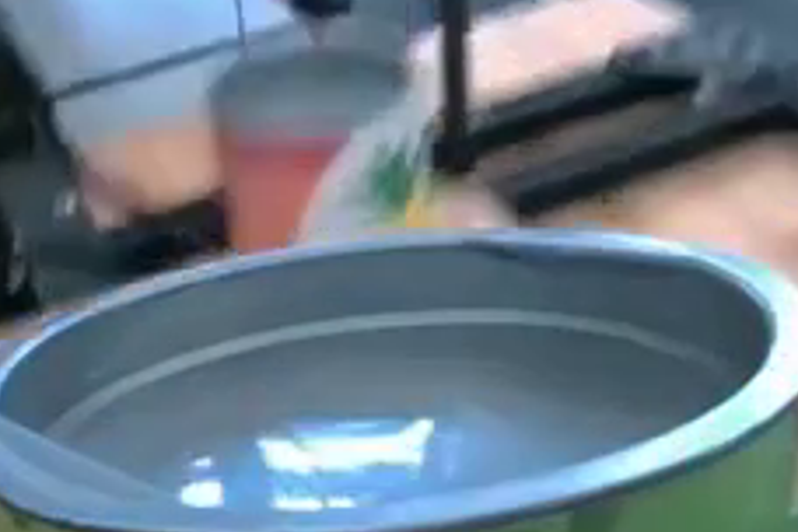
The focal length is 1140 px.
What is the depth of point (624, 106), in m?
0.522
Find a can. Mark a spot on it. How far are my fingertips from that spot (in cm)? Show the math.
Where the fingertips would meet: at (394, 500), depth ≈ 10.9 cm
Can: at (320, 110), depth ≈ 31.7 cm
Forward = object depth − fingertip depth = 31.7 − 10.9 = 20.8 cm
Right of the fingertips ≈ 0.0 cm
Down from the fingertips ≈ -7.3 cm
Distance = √(forward² + right² + down²) = √(20.8² + 0.0² + (-7.3)²) = 22.0 cm
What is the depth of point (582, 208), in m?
0.484
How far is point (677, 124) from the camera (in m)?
0.498
